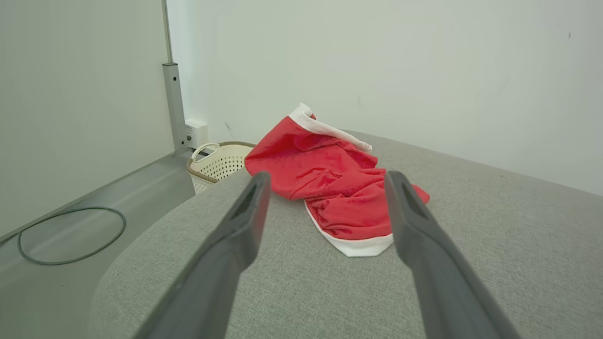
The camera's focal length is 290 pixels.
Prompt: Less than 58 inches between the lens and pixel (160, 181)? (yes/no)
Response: yes

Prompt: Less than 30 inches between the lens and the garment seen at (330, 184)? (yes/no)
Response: yes

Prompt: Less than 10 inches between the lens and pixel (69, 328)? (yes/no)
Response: no

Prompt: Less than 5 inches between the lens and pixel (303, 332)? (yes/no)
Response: no

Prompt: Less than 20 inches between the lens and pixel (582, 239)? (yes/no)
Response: yes

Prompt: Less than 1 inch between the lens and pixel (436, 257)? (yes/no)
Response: no

